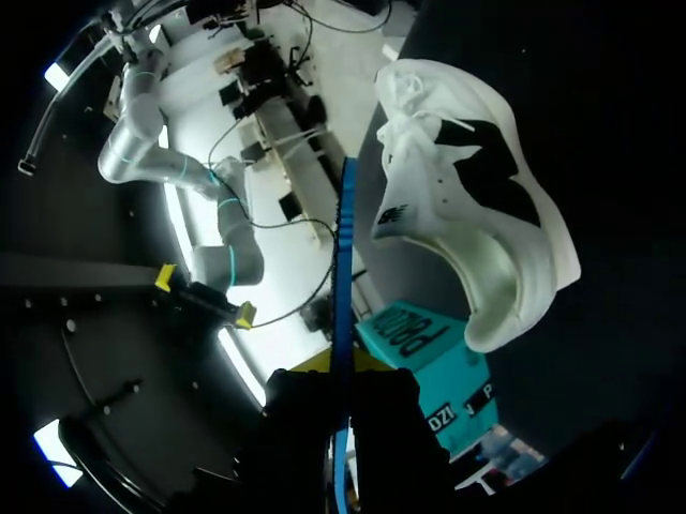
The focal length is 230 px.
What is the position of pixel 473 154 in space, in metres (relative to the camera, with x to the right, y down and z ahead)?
(0.093, -0.077, 0.129)

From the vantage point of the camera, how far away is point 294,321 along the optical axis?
3110mm

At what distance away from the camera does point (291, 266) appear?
10.249 feet

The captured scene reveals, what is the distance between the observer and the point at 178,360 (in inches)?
90.24

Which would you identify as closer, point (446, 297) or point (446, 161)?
point (446, 161)

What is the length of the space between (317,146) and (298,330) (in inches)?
113.04

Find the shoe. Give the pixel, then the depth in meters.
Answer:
(471,214), 0.126 meters

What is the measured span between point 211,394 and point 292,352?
1465 millimetres

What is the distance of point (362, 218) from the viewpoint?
0.66 meters

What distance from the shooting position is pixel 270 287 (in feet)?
10.14

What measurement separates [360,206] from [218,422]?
3456mm

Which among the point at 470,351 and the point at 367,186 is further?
the point at 367,186

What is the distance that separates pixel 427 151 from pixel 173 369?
131.91 inches

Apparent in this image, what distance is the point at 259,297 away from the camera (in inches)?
121.07

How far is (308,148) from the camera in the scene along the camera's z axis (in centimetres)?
327.6

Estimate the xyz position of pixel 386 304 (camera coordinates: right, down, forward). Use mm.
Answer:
(172, 168, 882)

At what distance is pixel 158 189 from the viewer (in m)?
2.58

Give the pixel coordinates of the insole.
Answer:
[340, 258]

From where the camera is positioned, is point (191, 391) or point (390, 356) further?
point (191, 391)
